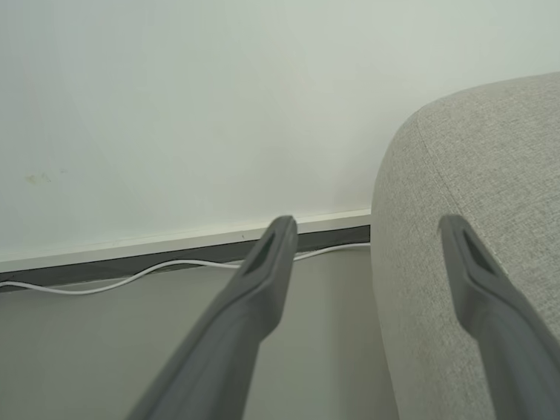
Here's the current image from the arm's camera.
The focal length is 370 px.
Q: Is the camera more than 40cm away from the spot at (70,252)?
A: Yes.
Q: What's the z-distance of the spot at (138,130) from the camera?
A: The depth is 48.7cm.
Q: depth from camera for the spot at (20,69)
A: 44.5cm.
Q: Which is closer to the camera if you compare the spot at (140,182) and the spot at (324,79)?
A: The spot at (324,79) is closer to the camera.
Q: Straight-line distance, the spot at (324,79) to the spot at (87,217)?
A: I get 39.1cm.
